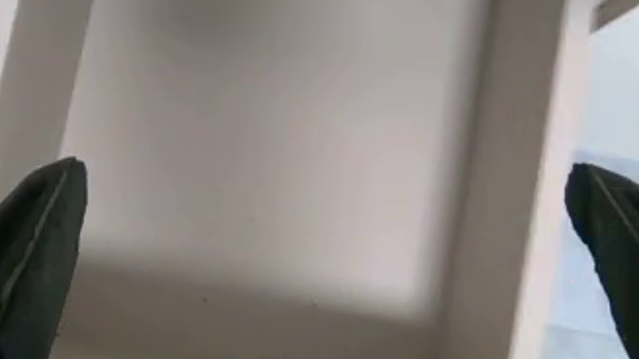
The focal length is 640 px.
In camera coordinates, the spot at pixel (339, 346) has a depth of 0.519 meters.
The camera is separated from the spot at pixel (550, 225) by 0.400 meters.
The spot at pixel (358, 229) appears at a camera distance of 0.529 meters.
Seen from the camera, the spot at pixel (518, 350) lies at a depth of 0.401 meters.
